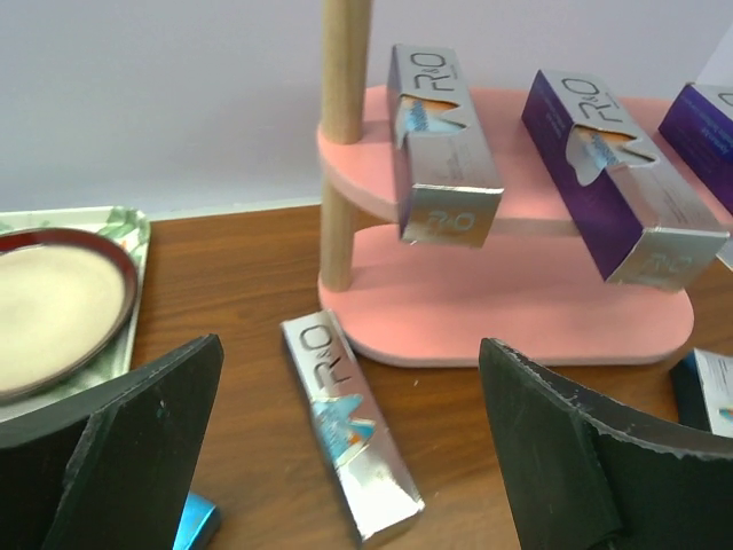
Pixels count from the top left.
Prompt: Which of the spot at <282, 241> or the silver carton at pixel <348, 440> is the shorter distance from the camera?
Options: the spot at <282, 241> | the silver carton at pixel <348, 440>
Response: the silver carton at pixel <348, 440>

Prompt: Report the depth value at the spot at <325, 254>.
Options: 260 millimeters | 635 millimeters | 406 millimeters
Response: 406 millimeters

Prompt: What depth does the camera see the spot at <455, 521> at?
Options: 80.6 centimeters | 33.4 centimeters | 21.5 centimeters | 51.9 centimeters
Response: 33.4 centimeters

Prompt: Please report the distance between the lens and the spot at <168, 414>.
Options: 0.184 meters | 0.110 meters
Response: 0.110 meters

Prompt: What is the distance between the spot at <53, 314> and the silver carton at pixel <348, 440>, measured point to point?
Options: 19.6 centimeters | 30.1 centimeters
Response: 30.1 centimeters

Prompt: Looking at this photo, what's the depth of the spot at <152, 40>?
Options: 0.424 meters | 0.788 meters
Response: 0.424 meters

